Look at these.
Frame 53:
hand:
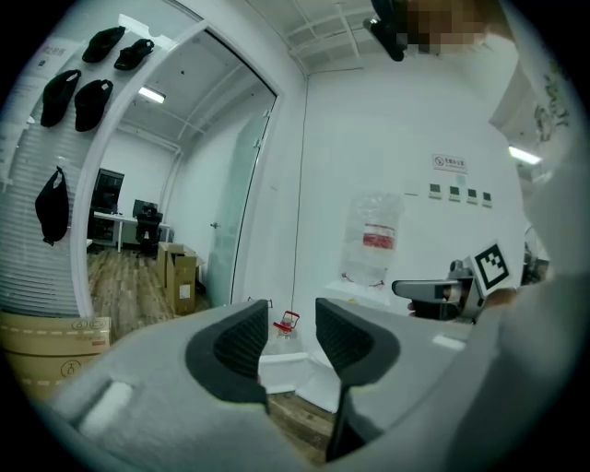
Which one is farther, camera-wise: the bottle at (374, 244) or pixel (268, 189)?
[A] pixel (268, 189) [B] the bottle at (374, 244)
A
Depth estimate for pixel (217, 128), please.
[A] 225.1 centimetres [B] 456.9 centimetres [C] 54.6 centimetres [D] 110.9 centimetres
A
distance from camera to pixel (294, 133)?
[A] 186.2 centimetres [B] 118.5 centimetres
B
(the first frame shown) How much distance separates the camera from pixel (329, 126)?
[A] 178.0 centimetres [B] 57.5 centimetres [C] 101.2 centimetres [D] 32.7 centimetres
C
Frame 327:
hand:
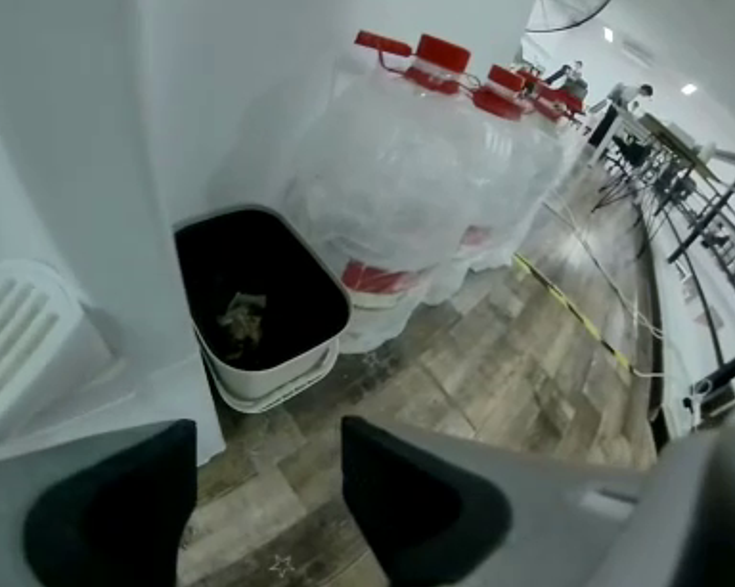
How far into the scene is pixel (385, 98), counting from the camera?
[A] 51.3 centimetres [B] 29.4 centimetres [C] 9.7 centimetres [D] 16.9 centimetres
B
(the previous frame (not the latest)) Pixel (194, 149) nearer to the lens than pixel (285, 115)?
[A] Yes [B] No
B
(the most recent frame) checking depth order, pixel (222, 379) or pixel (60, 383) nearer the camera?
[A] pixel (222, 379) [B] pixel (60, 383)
B
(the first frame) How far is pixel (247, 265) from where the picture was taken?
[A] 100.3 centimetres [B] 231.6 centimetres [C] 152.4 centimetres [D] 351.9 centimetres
A
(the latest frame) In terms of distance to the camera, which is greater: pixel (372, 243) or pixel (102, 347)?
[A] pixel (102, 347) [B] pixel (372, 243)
B
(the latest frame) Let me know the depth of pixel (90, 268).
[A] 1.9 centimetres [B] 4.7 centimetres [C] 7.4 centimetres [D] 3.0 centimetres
B
